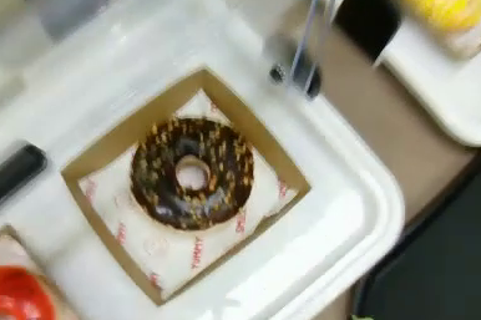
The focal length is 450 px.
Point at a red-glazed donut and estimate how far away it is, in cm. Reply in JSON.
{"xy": [4, 308], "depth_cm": 32.3}
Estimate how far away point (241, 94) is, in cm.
37.6
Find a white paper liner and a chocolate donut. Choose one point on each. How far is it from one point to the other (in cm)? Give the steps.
White paper liner: at (170, 257), depth: about 35.0 cm
Chocolate donut: at (208, 145), depth: about 33.2 cm
Offset in the image plane: about 9.0 cm
Depth offset = 35.0 - 33.2 = 1.8 cm
Distance = sqrt(offset in the image plane^2 + depth offset^2) = sqrt(9.0^2 + 1.8^2) = 9.2 cm
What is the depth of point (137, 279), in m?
0.327
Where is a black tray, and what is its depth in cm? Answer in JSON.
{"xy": [475, 301], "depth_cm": 33.0}
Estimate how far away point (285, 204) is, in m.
0.341
